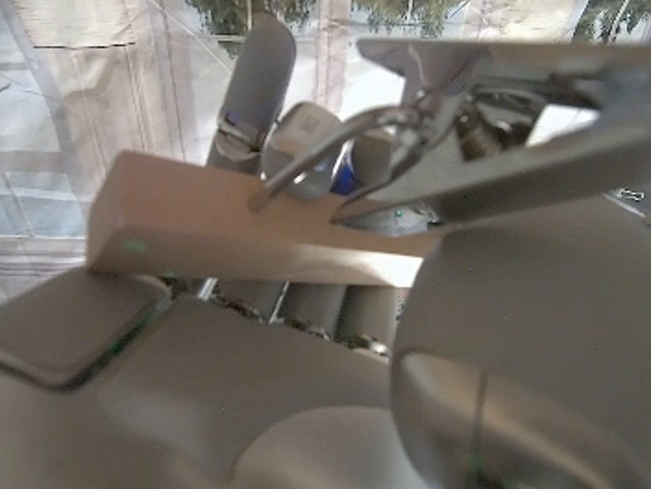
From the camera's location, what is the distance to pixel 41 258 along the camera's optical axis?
666 mm

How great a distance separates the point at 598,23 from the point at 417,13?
0.977 feet

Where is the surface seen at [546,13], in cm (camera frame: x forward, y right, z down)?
(54.4, 29.6, -28.6)

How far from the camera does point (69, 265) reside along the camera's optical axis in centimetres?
67.8

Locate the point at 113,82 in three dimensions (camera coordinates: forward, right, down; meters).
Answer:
(0.509, -0.267, -0.189)

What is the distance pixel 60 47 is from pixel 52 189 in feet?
0.665

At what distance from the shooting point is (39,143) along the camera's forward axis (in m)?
0.550

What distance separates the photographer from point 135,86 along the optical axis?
0.513 meters

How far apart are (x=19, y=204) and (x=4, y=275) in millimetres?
154

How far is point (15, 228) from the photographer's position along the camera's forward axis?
2.062ft

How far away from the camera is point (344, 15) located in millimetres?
483

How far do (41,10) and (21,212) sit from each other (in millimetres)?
295

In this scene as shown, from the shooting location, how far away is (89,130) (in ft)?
1.777

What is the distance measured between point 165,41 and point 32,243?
1.269ft

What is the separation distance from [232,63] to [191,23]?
2.38 inches

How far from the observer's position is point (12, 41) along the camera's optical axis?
0.460 meters

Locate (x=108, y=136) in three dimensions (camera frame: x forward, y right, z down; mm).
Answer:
(547, -293, -135)

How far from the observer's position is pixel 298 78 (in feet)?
1.700
